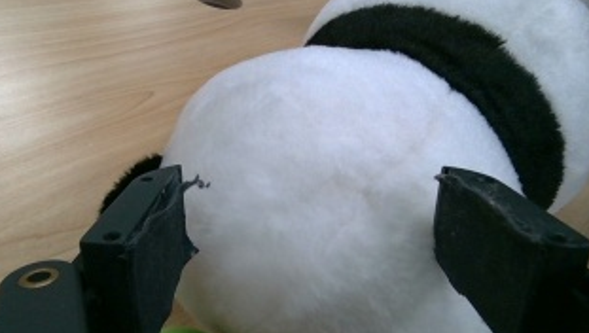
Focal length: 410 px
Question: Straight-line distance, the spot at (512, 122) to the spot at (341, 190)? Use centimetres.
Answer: That's roughly 7.7 cm.

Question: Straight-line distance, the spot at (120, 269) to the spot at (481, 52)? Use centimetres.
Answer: That's roughly 14.8 cm.

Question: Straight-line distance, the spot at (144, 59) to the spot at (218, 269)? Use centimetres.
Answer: That's roughly 21.3 cm.

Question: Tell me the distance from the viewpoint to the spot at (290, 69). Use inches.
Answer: Maybe 5.7 in.

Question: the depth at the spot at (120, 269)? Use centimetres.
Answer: It's 6.4 cm away.

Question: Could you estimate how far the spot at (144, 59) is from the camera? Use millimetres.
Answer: It's 293 mm away.

